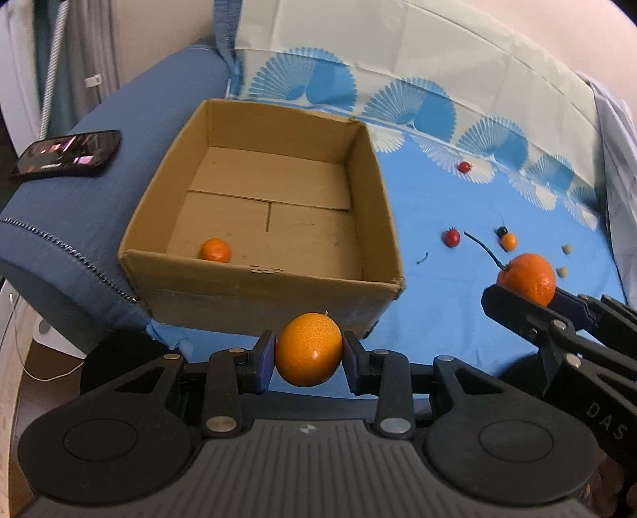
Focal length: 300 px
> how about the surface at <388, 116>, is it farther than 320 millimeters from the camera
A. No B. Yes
B
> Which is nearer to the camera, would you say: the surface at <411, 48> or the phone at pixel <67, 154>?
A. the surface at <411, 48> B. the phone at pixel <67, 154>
B
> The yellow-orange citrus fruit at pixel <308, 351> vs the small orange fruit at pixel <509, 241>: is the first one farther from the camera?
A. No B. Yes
A
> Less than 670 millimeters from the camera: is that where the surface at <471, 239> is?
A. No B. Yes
B
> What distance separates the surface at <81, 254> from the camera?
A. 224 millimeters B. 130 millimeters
A
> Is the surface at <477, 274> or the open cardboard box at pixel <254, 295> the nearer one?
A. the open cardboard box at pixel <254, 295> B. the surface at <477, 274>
A
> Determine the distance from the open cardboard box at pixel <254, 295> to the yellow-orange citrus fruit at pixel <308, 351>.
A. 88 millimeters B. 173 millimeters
B
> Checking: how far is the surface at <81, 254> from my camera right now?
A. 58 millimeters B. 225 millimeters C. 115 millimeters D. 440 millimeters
B
